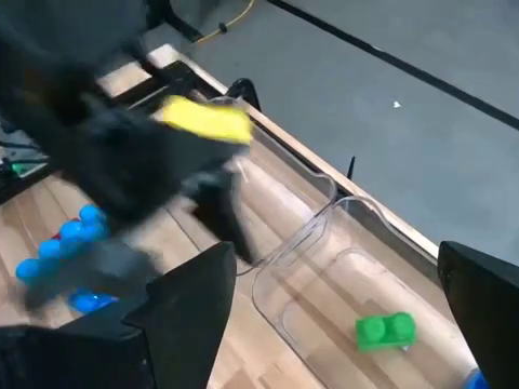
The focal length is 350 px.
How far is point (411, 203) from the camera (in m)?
1.555
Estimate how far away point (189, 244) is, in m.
0.500
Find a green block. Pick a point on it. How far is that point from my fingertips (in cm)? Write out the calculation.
Where the fingertips would meet: pixel (342, 255), depth: about 10.9 cm
Green block: pixel (384, 331), depth: about 38.1 cm
Forward = object depth - fingertip depth = 38.1 - 10.9 = 27.2 cm
Right of the fingertips: about 7.2 cm
Down from the fingertips: about 12.9 cm
Distance = sqrt(forward^2 + right^2 + down^2) = sqrt(27.2^2 + 7.2^2 + 12.9^2) = 31.0 cm
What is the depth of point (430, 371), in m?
0.390
